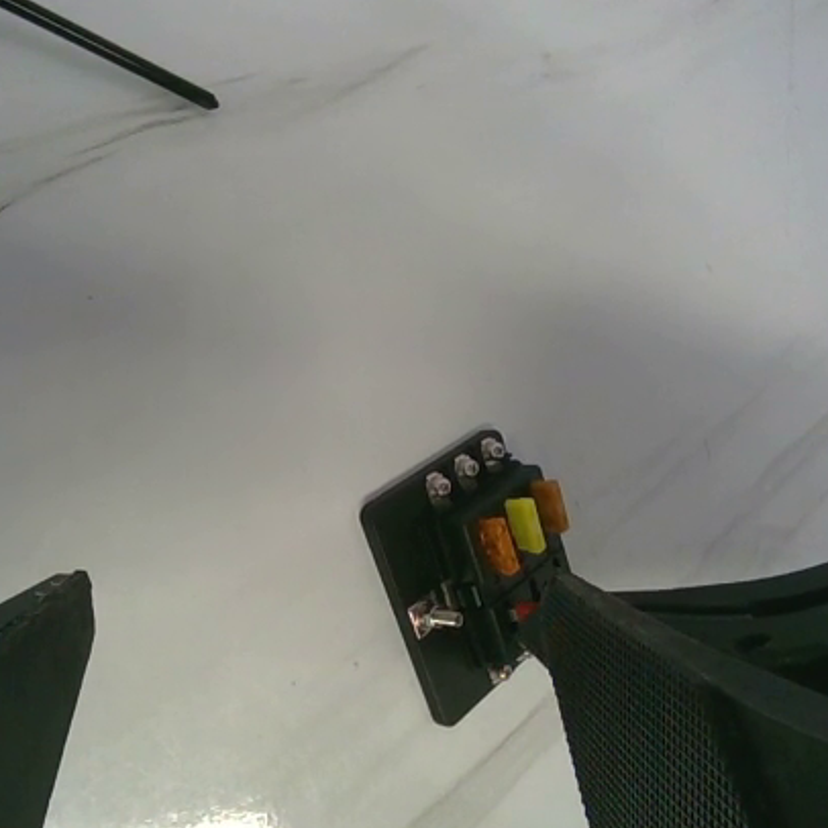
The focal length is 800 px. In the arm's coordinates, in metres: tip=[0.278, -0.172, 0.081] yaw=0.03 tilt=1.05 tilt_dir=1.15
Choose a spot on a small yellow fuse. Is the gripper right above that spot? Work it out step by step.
Small yellow fuse: pixel (523, 512)
Going straight down, the gripper lands at: (117, 559)
Gap right in the picture ≈ 0.128 m
Gap up in the picture ≈ 0.012 m
Picture right, in the arm's axes = (cos(yaw), sin(yaw)) = (cos(0.03), sin(0.03)) = (1.000, 0.030)
Picture up, in the arm's axes = (-sin(yaw), cos(yaw)) = (-0.030, 1.000)
Move = gap right × picture right + gap up × picture up = 0.128 × (1.000, 0.030) + 0.012 × (-0.030, 1.000) = (0.128, 0.016) m
Goal = tip + move = (0.278, -0.172) + (0.128, 0.016) = (0.406, -0.156) m
Length of the move = √(0.128² + 0.016²) = 0.129 m
Lined up (within 0.02 m)? 0.129 ≥ 0.02, so no
